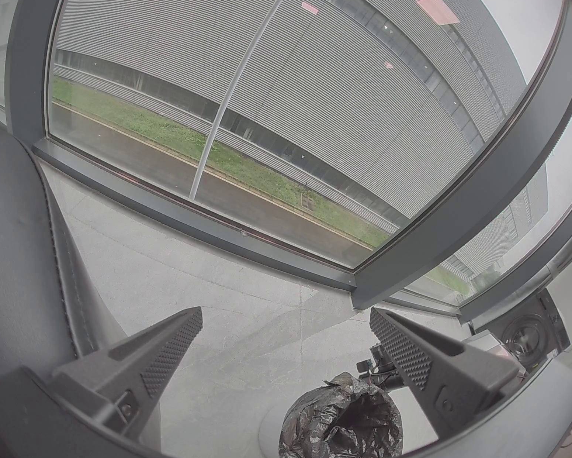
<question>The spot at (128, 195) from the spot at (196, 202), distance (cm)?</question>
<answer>Estimated: 18.8 cm.</answer>
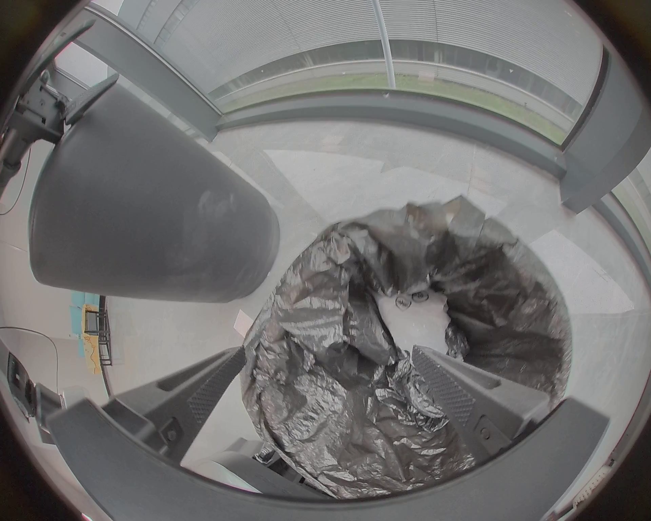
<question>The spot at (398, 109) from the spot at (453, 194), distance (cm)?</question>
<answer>Estimated: 22.8 cm.</answer>
